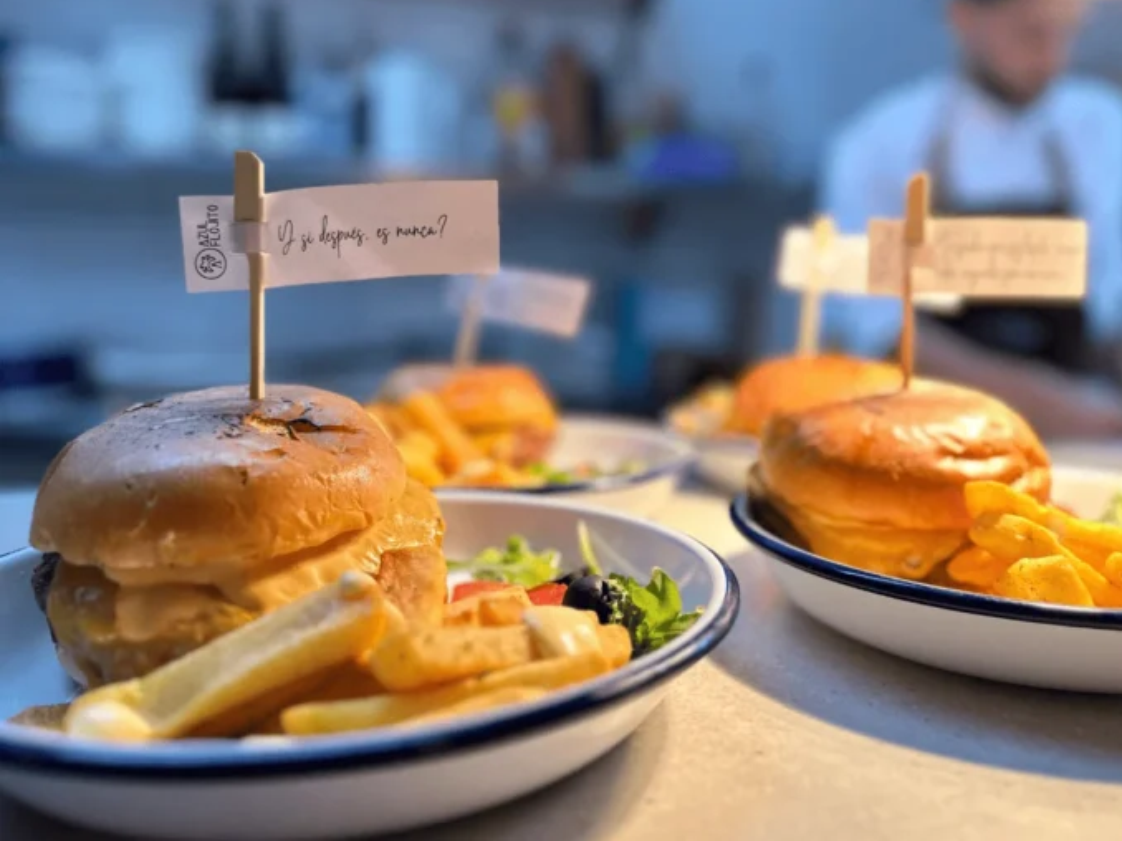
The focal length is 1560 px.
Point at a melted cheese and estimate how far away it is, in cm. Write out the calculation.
Pixel: (272, 578)
Opposite edges: (116, 615), (441, 522)
Size in pixels = √((441 - 116)² + (615 - 522)²) = 338 px
True size ≈ 9.2 cm
Depth = focal length · true size / size in pixels = 1560 · 9.2 / 338 = 42.5 cm
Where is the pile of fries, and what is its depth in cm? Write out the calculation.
Pixel: (354, 667)
Opposite edges: (37, 717), (623, 628)
Size in pixels = √((623 - 37)² + (717 - 628)²) = 593 px
True size ≈ 14.9 cm
Depth = focal length · true size / size in pixels = 1560 · 14.9 / 593 = 39.2 cm
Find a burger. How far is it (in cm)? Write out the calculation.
Pixel: (222, 522)
Opposite edges: (40, 565), (421, 485)
Size in pixels = √((421 - 40)² + (565 - 485)²) = 389 px
True size ≈ 10.7 cm
Depth = focal length · true size / size in pixels = 1560 · 10.7 / 389 = 42.9 cm
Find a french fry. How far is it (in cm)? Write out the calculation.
Pixel: (439, 697)
Opposite edges: (283, 727), (608, 661)
Size in pixels = √((608 - 283)² + (727 - 661)²) = 332 px
True size ≈ 8.3 cm
Depth = focal length · true size / size in pixels = 1560 · 8.3 / 332 = 39.0 cm
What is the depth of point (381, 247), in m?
0.51
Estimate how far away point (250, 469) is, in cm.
42.8
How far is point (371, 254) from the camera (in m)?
0.51
